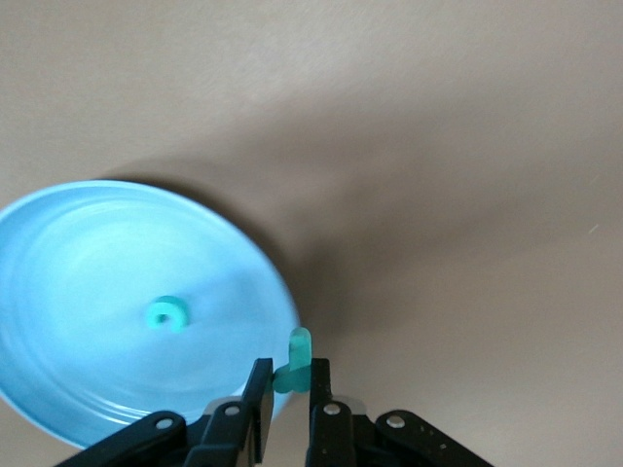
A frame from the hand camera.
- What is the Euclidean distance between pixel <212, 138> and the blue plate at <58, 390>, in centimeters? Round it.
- 20 cm
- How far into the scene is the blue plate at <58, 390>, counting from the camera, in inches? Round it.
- 10 in
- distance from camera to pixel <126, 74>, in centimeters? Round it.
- 20 cm
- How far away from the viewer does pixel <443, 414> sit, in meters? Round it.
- 0.28 m
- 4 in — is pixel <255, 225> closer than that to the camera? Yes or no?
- no
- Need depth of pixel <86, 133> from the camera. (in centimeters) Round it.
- 21 cm
